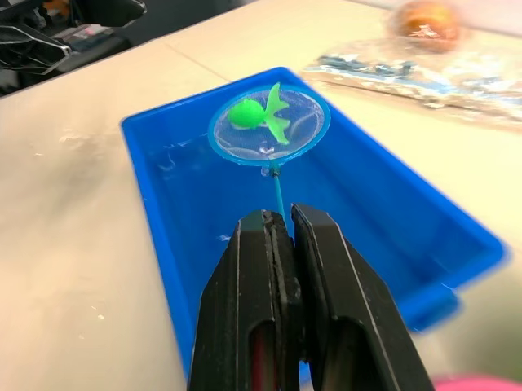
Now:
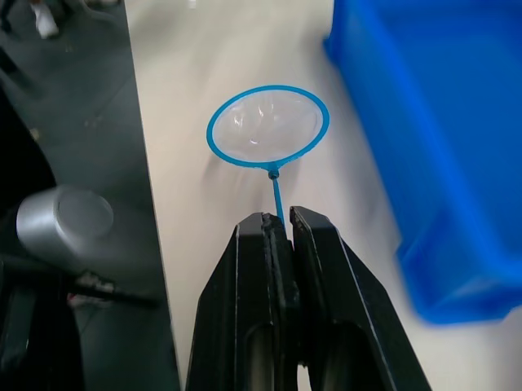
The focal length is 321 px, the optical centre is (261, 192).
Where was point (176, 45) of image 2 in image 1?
[18, 211]
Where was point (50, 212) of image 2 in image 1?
out of view
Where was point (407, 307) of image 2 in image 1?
out of view
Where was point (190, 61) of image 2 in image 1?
[31, 226]
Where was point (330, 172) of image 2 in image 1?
[150, 316]
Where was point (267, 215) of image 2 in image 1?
on the gripper
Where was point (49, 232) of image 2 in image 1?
out of view
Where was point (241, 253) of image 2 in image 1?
on the gripper
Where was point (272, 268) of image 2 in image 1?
on the gripper
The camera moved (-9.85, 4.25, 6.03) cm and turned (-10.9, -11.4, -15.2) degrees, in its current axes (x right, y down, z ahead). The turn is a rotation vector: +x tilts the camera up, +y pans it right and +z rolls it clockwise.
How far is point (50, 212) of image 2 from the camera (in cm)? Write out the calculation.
In image 1: out of view, so can't triangulate
Estimated depth ≈ 32.1 cm
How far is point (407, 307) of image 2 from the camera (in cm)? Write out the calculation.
In image 1: out of view, so can't triangulate
Estimated depth ≈ 17.0 cm
